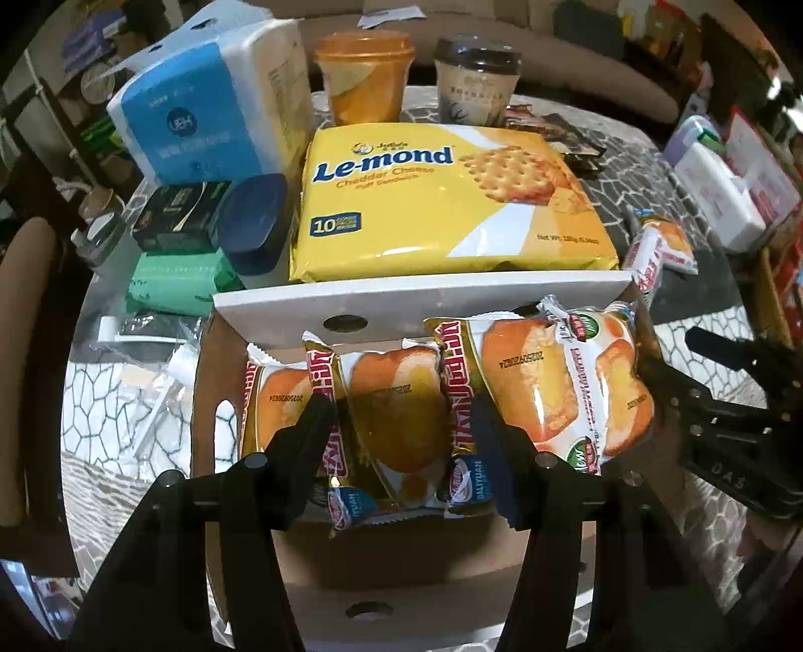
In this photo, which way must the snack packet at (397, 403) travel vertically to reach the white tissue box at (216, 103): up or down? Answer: up
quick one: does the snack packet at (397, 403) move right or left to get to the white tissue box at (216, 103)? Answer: left
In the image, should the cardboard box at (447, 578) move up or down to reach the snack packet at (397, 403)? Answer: up
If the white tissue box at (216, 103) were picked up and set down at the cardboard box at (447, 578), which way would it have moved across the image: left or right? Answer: right
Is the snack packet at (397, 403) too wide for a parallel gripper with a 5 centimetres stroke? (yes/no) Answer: No.
